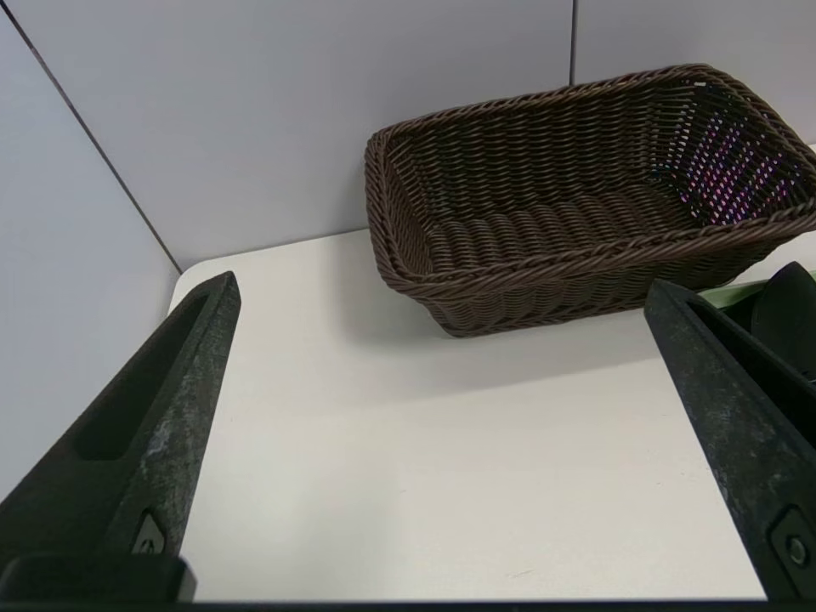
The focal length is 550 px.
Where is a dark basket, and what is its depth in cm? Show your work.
Pixel: (596, 254)
Endpoints: (372, 245), (812, 149)
Span in pixels = √((812 - 372)² + (245 - 149)²) = 450 px
True span ≈ 29.9 cm
Distance from the camera = focal length × true span / span in pixels = 550 × 29.9 / 450 = 36.5 cm
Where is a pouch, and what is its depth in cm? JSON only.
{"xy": [799, 315], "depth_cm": 35.0}
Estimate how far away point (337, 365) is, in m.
0.443
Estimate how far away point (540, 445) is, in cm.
36.6
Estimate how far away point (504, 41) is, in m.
0.428
